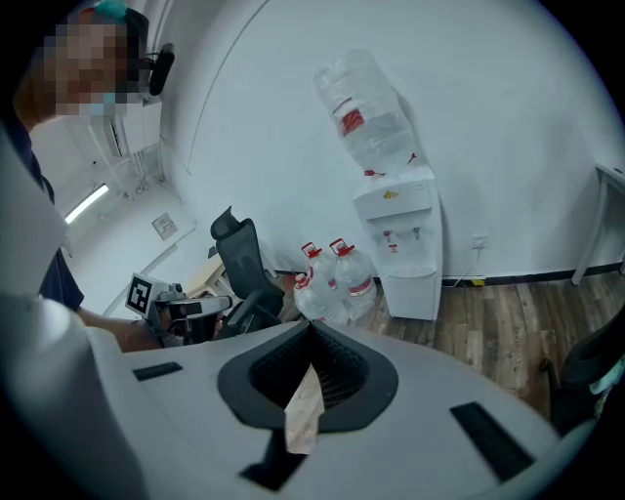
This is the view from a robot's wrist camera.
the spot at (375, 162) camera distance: 46 centimetres
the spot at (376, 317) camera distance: 94 centimetres
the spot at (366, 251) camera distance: 103 centimetres
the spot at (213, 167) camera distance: 139 centimetres
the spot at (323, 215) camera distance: 104 centimetres
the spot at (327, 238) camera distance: 117 centimetres
